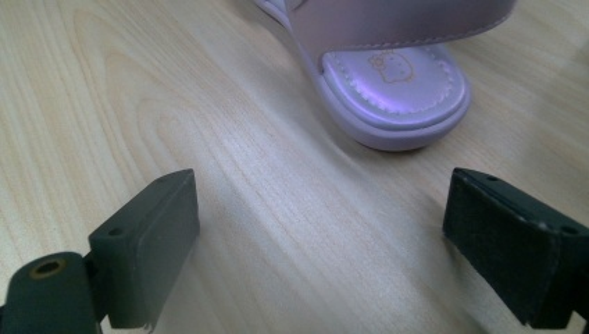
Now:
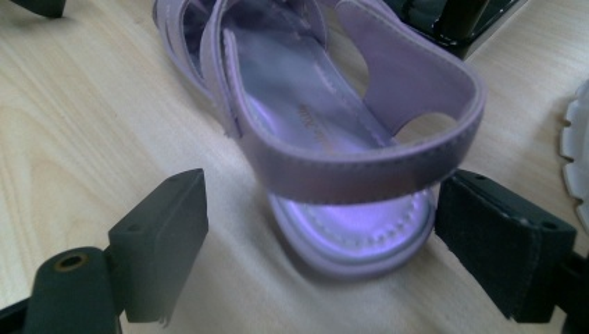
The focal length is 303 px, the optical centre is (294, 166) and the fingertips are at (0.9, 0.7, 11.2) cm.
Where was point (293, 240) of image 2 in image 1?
[340, 113]
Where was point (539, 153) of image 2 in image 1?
[575, 72]
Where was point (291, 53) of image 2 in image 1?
out of view
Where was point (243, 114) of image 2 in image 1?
out of view
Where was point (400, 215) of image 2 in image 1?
[439, 91]
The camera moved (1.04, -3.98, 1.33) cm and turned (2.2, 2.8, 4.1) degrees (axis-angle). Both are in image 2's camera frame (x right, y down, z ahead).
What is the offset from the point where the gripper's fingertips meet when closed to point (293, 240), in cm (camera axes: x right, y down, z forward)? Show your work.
Same point in image 1: (340, 113)
Lens distortion: small
Without the rotation = (340, 113) rotated by (-2.2, -2.8, -4.1) degrees = (321, 123)
Shift in y = 123 - 240 = -117 px
Pixels from centre = 123 - 166 = -43 px
Depth = (focal length × move down - pixels from centre × move ahead) / shift = (303 × (-3.98) - (-43) × 1.33) / (-117) = (-1205.94 - (-57.19)) / (-117) = -1148.75 / (-117) = 9.8 cm
Right of the camera = (x - centre x) × depth / focal length = (293 - 294) × 9.8 / 303 = 0.0 cm
Down from the camera = (y - centre y) × depth / focal length = (240 - 166) × 9.8 / 303 = 2.4 cm
From the fingertips = (right, down, depth) - fingertips = (0.0, 2.4, 9.8) - (0.9, 0.7, 11.2) = (-0.9, 1.7, -1.4) cm
Between the fingers? maybe
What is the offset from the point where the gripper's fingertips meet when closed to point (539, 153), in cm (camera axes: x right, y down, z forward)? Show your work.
Same point in image 1: (575, 72)
Lens distortion: small
Without the rotation = (575, 72) rotated by (-2.2, -2.8, -4.1) degrees = (539, 70)
Shift in y = 70 - 153 = -83 px
Pixels from centre = 70 - 166 = -96 px
Depth = (focal length × move down - pixels from centre × move ahead) / shift = (303 × (-3.98) - (-96) × 1.33) / (-83) = (-1205.94 - (-127.68)) / (-83) = -1078.26 / (-83) = 13.0 cm
Right of the camera ≈ 10.7 cm
Down from the camera ≈ -0.6 cm
From the fingertips = (right, down, depth) - fingertips = (10.7, -0.6, 13.0) - (0.9, 0.7, 11.2) = (9.8, -1.3, 1.8) cm
Between the fingers? no
